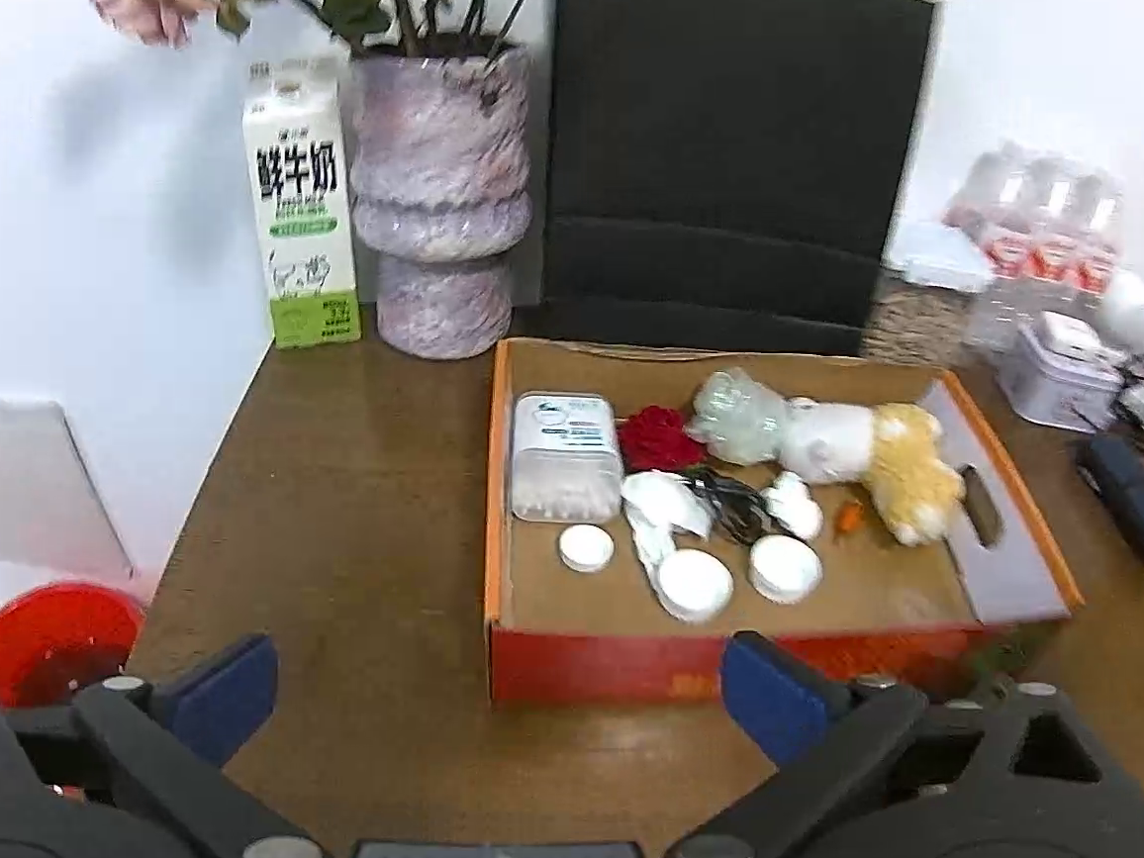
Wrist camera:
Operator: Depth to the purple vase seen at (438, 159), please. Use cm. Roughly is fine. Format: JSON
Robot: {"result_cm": 46}
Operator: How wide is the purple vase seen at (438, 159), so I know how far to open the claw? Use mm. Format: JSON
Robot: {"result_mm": 128}
